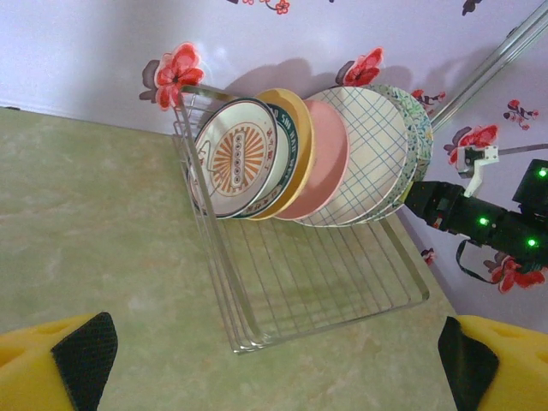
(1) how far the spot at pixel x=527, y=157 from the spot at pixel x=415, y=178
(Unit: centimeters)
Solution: 32.4 cm.
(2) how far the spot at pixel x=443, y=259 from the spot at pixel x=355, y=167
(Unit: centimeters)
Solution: 40.3 cm.
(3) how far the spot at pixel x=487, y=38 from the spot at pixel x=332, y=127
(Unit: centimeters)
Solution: 41.8 cm.
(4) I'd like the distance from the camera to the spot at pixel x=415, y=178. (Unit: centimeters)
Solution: 51.3 cm.
